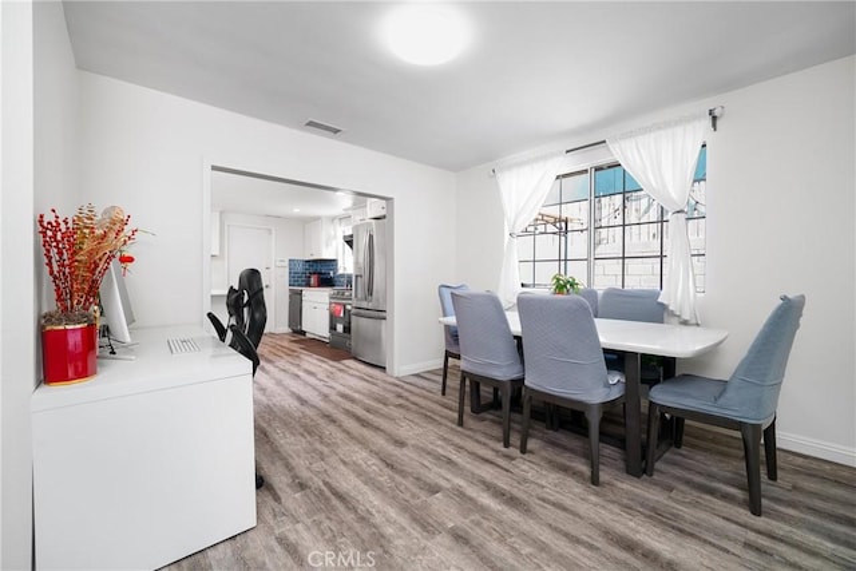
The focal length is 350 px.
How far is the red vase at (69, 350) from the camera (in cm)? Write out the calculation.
Opposite edges: (69, 325), (69, 383)
Actual size: about 19.5 cm
Size in the image = 383 - 325 = 58 px
Distance from the camera = focal length * actual size / size in the image = 350 * 19.5 / 58 = 117.7 cm
